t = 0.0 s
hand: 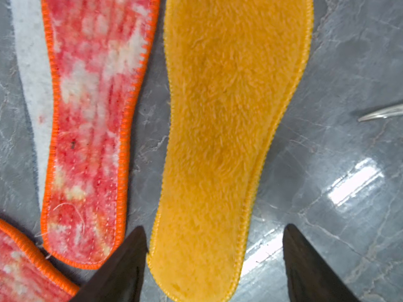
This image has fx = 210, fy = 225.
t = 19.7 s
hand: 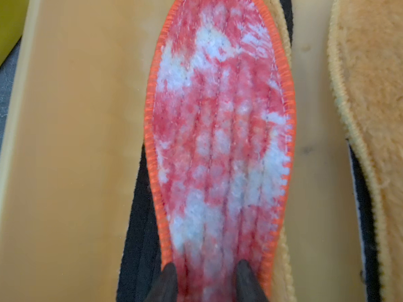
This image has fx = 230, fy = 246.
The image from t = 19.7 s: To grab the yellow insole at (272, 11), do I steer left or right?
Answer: right
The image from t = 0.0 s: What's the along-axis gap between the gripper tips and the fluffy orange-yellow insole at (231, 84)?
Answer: 4.8 cm
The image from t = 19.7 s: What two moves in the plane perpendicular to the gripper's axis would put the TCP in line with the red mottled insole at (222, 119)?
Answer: right: 0.7 cm, up: 5.4 cm
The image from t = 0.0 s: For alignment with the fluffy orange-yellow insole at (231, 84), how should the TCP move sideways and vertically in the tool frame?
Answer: right: 1.0 cm, up: 5.3 cm
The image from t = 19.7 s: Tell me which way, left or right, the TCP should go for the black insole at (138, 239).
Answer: left
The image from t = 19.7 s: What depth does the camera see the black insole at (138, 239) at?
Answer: 11.8 cm
